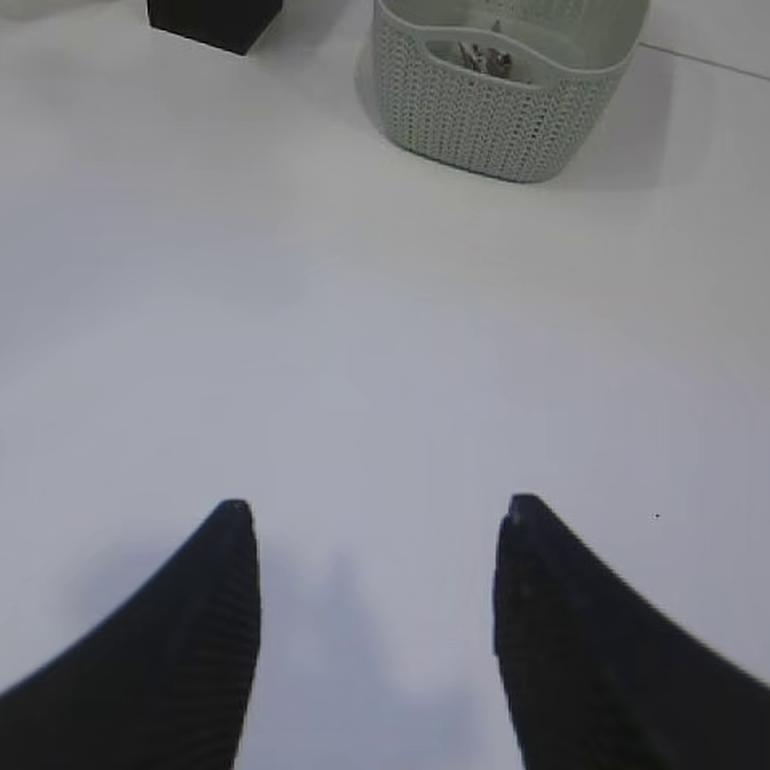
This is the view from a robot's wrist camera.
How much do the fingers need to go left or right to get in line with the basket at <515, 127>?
right: 8.8 cm
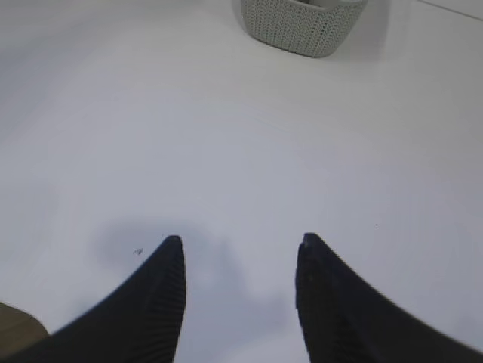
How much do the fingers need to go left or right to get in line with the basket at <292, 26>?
right: 6.8 cm
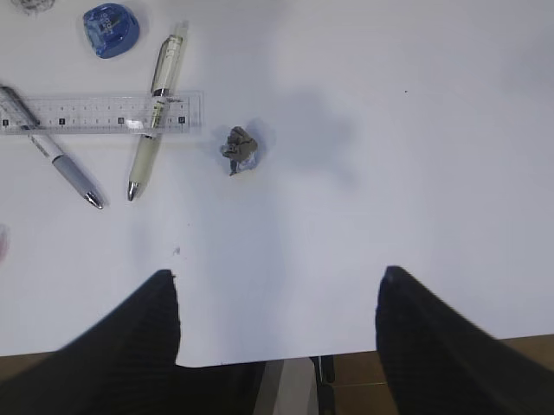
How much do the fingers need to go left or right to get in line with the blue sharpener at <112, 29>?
left: 12.2 cm
